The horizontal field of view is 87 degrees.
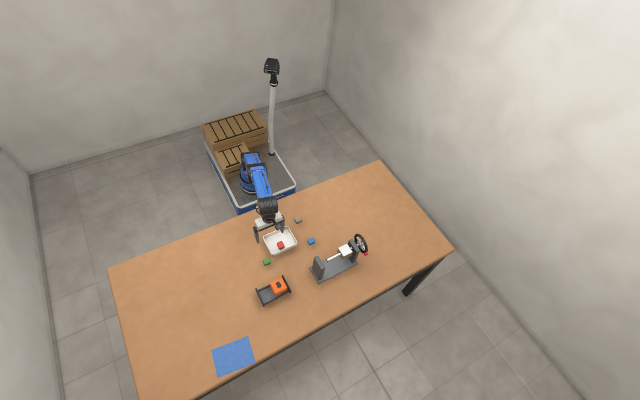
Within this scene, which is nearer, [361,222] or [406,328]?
[361,222]

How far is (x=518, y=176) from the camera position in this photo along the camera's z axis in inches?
86.61

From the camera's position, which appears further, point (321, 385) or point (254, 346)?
point (321, 385)

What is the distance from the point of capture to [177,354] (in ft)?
5.197

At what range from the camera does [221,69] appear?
316.2 cm

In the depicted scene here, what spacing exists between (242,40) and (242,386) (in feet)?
9.152

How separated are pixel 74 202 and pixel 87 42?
4.269ft

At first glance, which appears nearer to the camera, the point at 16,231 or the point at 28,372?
the point at 28,372

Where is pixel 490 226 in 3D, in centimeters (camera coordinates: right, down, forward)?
(128.9, 20.0, 256.4)

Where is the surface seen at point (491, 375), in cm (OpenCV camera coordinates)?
(121.9, 124.7, 241.0)

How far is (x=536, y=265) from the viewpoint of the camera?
7.647ft

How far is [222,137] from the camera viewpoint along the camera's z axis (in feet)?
9.328

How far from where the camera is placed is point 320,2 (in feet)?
10.347

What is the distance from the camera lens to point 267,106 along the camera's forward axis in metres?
3.784

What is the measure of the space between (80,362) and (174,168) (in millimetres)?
1677

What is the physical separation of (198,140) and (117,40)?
109.1 cm

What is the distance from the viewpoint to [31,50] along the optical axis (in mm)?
2325

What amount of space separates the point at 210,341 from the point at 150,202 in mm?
1755

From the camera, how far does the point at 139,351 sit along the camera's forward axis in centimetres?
157.6

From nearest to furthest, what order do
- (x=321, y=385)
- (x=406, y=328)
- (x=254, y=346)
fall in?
(x=254, y=346), (x=321, y=385), (x=406, y=328)

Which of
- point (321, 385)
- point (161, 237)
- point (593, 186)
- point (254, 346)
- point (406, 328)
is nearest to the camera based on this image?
point (254, 346)

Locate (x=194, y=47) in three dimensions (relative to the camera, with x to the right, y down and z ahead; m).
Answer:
(-1.065, -1.294, 2.877)

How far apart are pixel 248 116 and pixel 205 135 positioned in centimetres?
40.8
